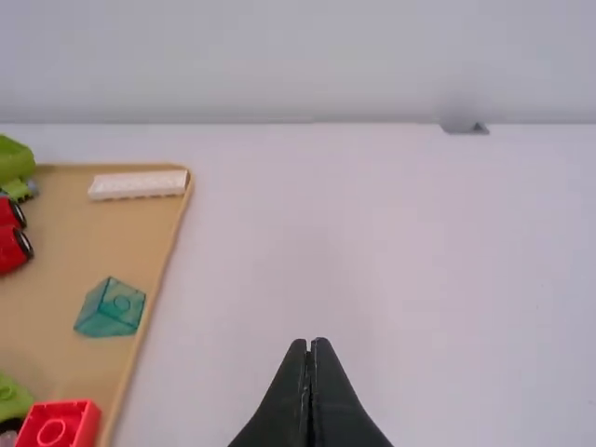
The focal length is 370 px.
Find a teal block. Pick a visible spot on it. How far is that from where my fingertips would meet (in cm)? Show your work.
Where the fingertips would meet: at (307, 359), depth ~ 9.5 cm
Teal block: at (110, 312), depth ~ 26.1 cm
Forward = object depth - fingertip depth = 26.1 - 9.5 = 16.6 cm
Right of the fingertips ~ -14.2 cm
Down from the fingertips ~ 2.7 cm
Straight-line distance = sqrt(forward**2 + right**2 + down**2) = sqrt(16.6**2 + (-14.2)**2 + 2.7**2) = 22.0 cm
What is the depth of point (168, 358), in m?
0.254
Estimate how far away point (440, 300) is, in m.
0.296
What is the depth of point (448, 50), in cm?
49.3
